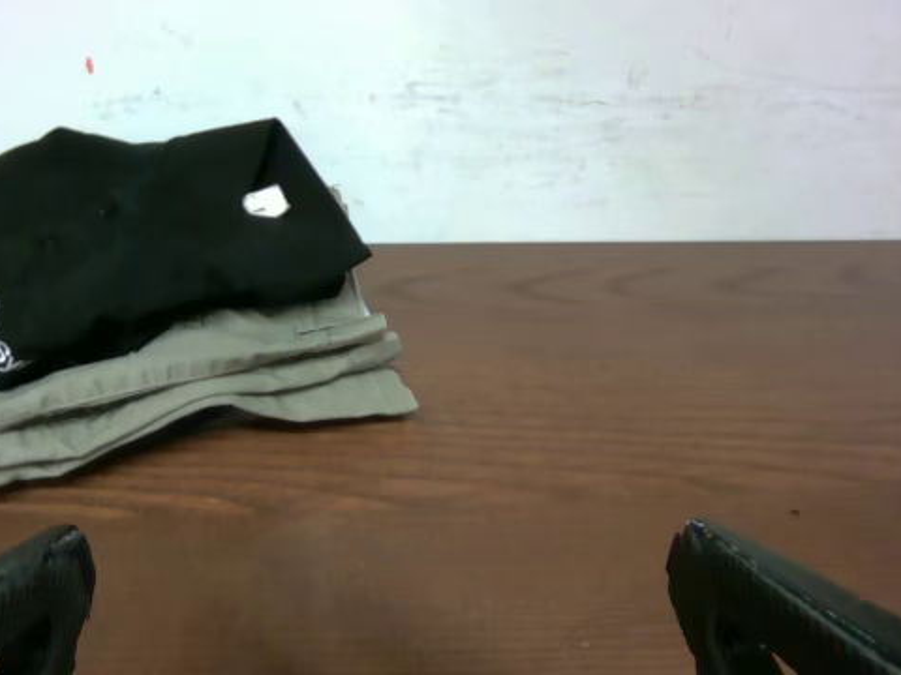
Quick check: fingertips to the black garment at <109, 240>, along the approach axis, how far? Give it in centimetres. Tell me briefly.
Something like 25.4 cm.
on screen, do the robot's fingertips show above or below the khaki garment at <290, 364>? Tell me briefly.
In the shot, the robot's fingertips are below the khaki garment at <290, 364>.
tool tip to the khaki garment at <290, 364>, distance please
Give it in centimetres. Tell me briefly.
The fingertips are 26.8 cm from the khaki garment at <290, 364>.
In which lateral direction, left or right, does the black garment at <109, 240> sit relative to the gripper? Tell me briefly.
Left, as far as I can tell.
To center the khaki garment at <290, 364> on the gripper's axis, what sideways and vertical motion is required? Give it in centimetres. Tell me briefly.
Move 5.5 cm left and 9.9 cm down.
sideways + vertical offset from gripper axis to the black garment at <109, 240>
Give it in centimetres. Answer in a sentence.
It's 15.1 cm left and 2.7 cm down in the gripper's frame.
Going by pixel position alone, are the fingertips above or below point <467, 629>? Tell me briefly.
The fingertips appear above point <467, 629> in the photo.
